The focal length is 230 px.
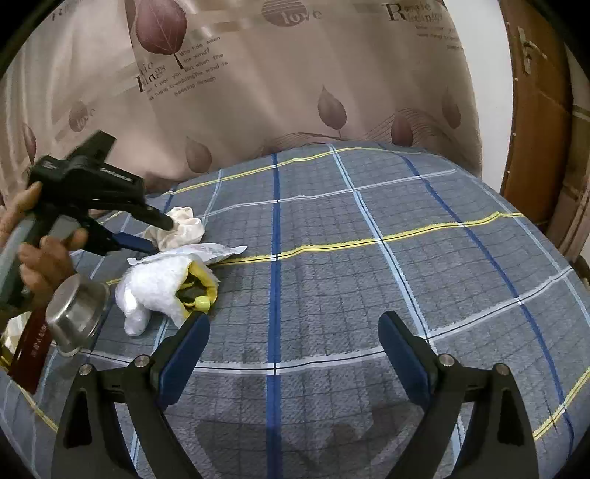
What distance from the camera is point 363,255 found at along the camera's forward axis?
196 mm

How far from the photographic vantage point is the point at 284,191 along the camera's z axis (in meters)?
0.312

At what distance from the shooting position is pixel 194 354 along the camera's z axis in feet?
0.276

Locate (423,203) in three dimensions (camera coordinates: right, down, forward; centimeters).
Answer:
(15.5, -5.6, 23.6)

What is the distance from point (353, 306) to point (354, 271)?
0.116 ft

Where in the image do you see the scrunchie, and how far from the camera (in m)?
(183, 227), 0.247 m

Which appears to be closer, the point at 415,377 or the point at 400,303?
the point at 415,377

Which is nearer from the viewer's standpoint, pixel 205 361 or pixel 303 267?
pixel 205 361

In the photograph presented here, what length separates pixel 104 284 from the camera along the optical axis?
23.1 cm

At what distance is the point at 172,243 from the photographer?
0.233m

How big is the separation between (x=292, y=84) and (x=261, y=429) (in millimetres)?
456

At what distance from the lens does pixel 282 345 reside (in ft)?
0.472

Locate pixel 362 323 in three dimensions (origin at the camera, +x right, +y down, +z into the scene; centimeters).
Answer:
(4.7, 5.1, 14.7)

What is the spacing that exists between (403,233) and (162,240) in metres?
0.261

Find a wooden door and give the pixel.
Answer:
(534, 129)

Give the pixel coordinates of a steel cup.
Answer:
(77,316)

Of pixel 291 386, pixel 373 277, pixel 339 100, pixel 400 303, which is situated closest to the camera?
pixel 291 386

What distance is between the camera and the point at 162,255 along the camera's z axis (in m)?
0.168

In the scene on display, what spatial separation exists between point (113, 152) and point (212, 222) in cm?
34.9

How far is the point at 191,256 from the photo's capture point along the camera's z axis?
0.519 feet

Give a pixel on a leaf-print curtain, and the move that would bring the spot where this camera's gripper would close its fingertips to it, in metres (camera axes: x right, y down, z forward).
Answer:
(295, 74), offset (0.001, -0.346, 0.182)
